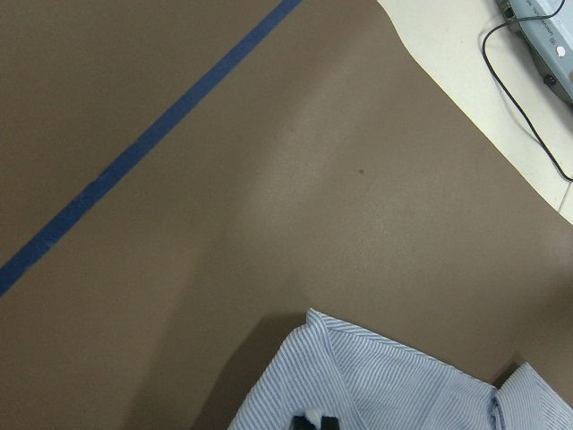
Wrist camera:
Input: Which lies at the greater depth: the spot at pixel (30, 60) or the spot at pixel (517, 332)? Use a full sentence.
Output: Of the spot at pixel (30, 60) and the spot at pixel (517, 332), the one farther from the camera is the spot at pixel (517, 332).
